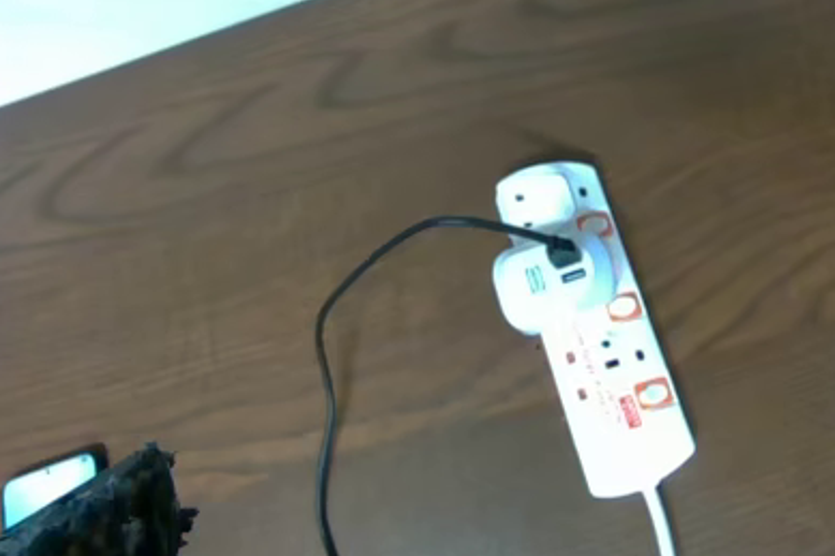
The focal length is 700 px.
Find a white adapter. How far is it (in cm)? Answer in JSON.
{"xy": [567, 293], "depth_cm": 40.1}
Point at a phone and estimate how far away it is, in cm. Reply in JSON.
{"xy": [24, 492], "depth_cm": 47.1}
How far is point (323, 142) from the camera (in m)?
0.522
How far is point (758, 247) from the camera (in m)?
0.449
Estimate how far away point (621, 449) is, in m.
0.402
